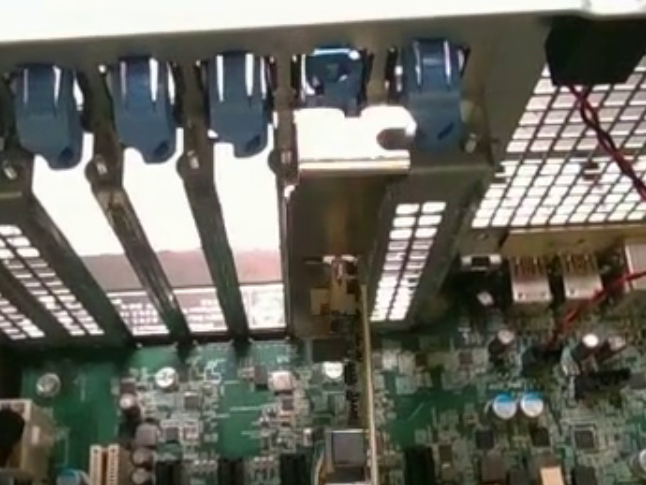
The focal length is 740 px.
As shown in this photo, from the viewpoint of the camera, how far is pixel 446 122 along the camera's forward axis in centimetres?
15.9

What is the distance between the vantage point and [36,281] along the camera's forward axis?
203 millimetres

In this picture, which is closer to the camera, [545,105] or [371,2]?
[371,2]

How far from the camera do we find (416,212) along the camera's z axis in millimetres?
181

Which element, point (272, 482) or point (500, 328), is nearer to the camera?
point (272, 482)

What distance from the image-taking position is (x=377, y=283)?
21.8 centimetres

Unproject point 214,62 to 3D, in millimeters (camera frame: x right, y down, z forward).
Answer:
(-23, -37, 156)

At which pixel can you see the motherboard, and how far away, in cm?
(583, 405), 25.1 cm

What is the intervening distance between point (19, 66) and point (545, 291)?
17.8cm

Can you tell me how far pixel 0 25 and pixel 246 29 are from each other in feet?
0.14

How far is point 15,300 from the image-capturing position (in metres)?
0.21

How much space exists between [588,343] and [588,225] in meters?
0.04

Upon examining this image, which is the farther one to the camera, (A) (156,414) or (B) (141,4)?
(A) (156,414)

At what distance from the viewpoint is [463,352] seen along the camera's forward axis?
0.26 m

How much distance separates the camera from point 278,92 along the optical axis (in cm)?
16.4

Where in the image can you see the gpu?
(367, 476)

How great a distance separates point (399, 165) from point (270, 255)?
119 millimetres

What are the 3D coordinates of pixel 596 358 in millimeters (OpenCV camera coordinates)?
(94, 40, 256)

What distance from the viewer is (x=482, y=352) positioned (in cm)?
25.9
